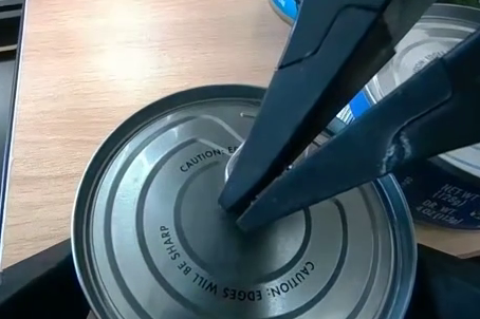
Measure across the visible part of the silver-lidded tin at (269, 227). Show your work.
Real size ≈ 8.6 cm
Edges: (73, 227), (412, 227)
Size in pixels = 412 - 73 = 339 px
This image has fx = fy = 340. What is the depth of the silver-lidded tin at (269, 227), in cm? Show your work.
Depth = focal length · real size / size in pixels = 340 · 8.6 / 339 = 8.6 cm
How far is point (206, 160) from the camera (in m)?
0.095
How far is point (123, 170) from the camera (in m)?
0.093
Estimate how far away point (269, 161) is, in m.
0.079
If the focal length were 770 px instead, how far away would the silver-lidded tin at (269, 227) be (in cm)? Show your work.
Depth = focal length · real size / size in pixels = 770 · 8.6 / 339 = 19.5 cm
